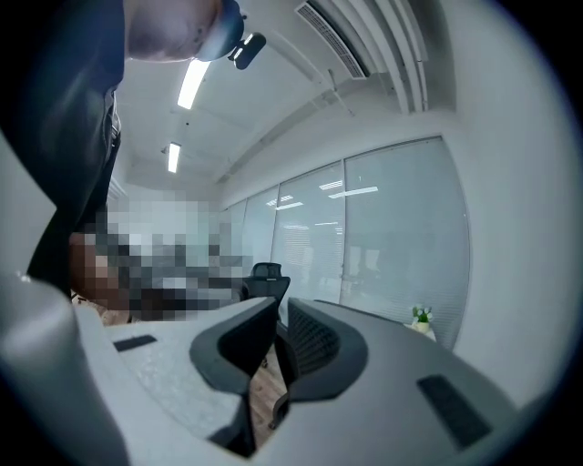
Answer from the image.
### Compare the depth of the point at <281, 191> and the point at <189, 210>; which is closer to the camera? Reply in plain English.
Of the point at <281, 191> and the point at <189, 210>, nearest the camera position is the point at <281, 191>.

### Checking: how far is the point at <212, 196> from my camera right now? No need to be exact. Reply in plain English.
The depth at the point at <212, 196> is 4.3 metres.

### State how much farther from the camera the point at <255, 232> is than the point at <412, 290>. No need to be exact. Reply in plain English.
The difference in camera distance, the point at <255, 232> minus the point at <412, 290>, is 1.7 metres.

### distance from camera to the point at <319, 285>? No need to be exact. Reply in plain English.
Relative to the camera, the point at <319, 285> sits at a depth of 1.4 metres.

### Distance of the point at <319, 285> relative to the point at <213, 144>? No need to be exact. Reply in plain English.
distance from the point at <213, 144> to the point at <319, 285> is roughly 3.6 metres

